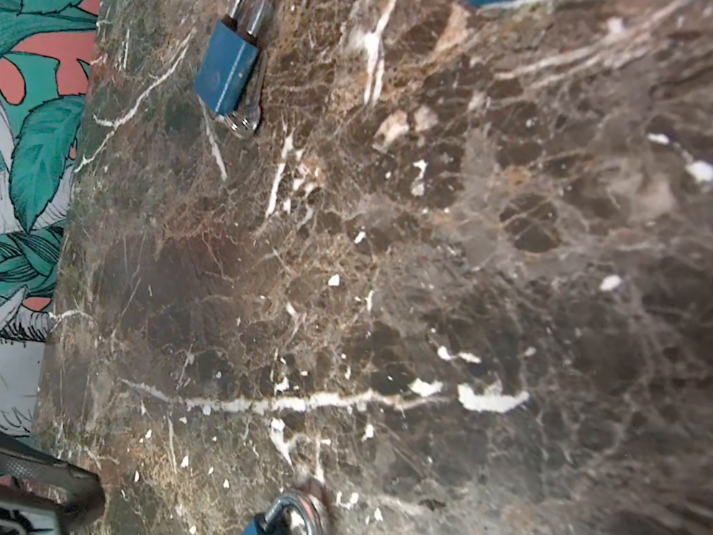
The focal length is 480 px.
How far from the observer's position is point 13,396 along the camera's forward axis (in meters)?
0.547

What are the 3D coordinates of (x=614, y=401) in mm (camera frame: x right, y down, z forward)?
(62, 32, 129)

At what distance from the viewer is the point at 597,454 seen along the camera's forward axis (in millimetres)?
129

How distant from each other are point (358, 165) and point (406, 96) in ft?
0.098

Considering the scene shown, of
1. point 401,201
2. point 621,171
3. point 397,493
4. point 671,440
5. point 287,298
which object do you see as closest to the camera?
point 671,440

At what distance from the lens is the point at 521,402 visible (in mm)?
144

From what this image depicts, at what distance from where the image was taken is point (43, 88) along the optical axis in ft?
1.857

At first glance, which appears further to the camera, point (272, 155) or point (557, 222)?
point (272, 155)

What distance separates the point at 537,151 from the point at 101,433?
36.1 cm

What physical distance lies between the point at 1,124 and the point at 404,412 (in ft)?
1.986

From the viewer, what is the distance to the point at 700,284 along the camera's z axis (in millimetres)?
124

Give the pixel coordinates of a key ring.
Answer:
[242,119]

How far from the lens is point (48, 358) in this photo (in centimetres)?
50.3

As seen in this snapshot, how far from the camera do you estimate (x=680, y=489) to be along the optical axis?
0.383 feet

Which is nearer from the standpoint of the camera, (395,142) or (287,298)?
(395,142)

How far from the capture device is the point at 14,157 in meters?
0.544

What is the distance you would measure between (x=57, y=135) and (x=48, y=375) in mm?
286

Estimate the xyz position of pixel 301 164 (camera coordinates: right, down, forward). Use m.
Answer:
(-0.028, -0.044, 0.235)
